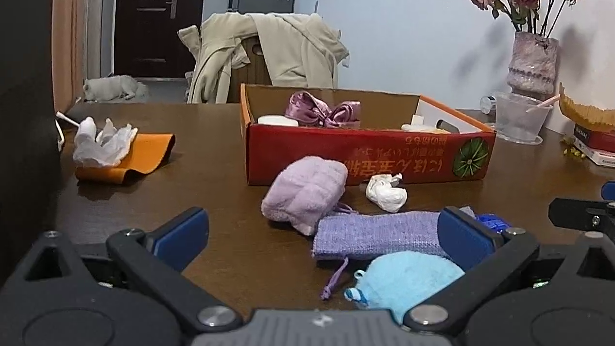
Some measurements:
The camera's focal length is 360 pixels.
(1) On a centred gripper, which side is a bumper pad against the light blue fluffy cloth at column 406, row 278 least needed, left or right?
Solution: left
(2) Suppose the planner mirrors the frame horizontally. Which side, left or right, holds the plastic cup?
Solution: left
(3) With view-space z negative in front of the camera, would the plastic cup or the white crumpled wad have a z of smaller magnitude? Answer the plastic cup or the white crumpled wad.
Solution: the white crumpled wad
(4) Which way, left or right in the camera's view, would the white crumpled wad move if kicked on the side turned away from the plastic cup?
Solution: right
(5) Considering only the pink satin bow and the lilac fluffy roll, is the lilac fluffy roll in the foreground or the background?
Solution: the foreground
